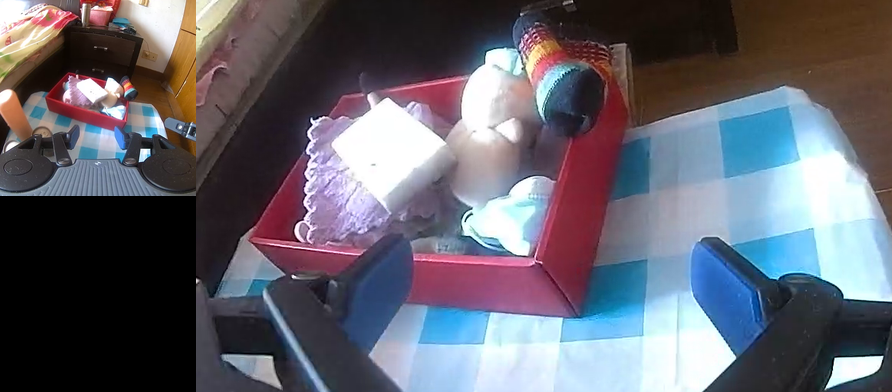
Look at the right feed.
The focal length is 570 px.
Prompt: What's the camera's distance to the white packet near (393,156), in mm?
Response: 392 mm

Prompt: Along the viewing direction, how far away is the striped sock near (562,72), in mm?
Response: 364 mm

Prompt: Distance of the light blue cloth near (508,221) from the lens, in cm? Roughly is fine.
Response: 35 cm

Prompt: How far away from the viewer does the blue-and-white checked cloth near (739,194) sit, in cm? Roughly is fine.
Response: 38 cm

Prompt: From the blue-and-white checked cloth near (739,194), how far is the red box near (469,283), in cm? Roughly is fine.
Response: 19 cm

